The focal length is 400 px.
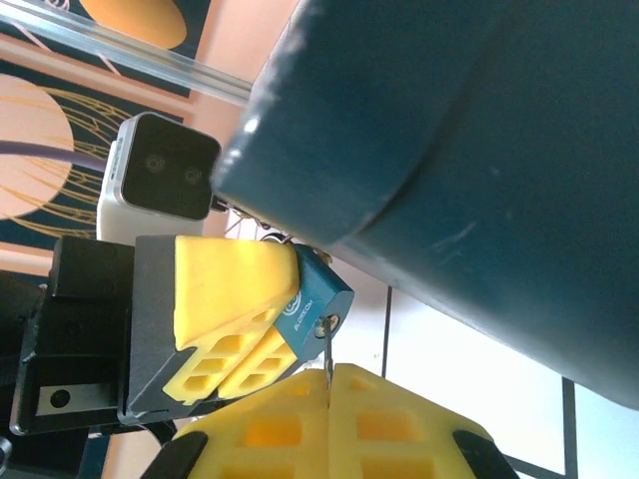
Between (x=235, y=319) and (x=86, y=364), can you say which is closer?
(x=235, y=319)

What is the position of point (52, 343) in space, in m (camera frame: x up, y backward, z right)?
(-0.034, -0.134, -0.091)

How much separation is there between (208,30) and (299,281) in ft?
2.363

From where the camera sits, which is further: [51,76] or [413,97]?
[51,76]

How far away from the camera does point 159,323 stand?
118 mm

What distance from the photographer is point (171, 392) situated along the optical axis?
12.6 cm

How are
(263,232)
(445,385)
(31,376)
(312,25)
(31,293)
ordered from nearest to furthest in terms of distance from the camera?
1. (312,25)
2. (31,376)
3. (445,385)
4. (31,293)
5. (263,232)

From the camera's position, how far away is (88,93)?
0.716 m

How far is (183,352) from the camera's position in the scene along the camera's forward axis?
0.110m

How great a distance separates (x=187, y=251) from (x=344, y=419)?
71mm

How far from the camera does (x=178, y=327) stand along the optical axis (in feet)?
0.360

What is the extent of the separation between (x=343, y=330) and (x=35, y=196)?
64.9cm

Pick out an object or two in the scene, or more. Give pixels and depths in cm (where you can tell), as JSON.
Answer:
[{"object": "padlock", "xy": [315, 299], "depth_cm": 11.1}, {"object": "key", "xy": [326, 351]}]

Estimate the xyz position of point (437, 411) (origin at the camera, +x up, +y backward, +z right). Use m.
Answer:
(-0.029, -0.069, 0.021)

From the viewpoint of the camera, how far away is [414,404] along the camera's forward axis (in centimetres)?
7.1

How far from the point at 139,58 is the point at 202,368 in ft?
2.613

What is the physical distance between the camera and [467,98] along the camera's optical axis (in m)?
0.058

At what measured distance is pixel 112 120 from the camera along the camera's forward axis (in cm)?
72.7
